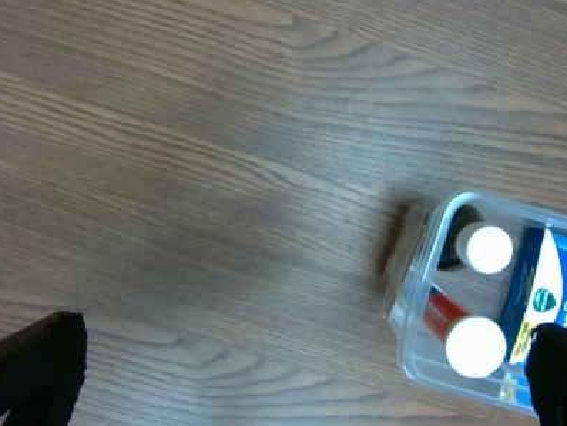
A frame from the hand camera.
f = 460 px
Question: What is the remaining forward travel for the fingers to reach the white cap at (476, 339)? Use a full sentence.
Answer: The fingertips would draw even with the white cap at (476, 339) after a forward move of 12.1 centimeters.

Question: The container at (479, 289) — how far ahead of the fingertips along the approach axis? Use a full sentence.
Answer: The fingertips would draw even with the container at (479, 289) after a forward move of 24.7 centimeters.

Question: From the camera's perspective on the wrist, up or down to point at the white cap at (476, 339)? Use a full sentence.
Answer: To aim directly at the white cap at (476, 339), the end effector must shift, in its own camera frame, down.

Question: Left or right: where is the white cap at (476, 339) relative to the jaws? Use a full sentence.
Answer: The lateral correction needed for the white cap at (476, 339) is to the right.

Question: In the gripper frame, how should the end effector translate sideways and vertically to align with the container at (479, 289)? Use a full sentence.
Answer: The sideways and vertical offset from the gripper's axis to the container at (479, 289) is 15.2 centimeters to the right and 19.5 centimeters down.

